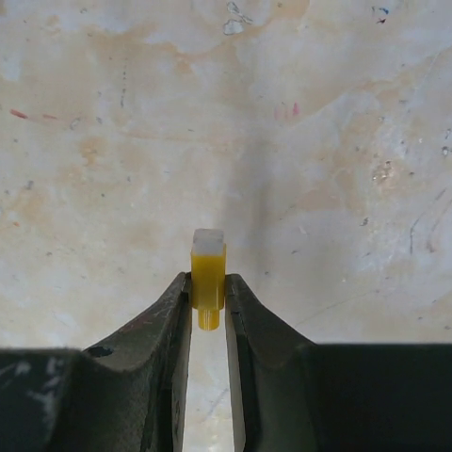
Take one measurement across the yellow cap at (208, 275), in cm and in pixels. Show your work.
True size ≈ 4.2 cm
Endpoints: (208, 230), (208, 330)
Size in the image = 330 − 230 = 100 px
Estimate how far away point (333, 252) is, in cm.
17.0
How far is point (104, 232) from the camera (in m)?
0.19
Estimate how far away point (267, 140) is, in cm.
16.2
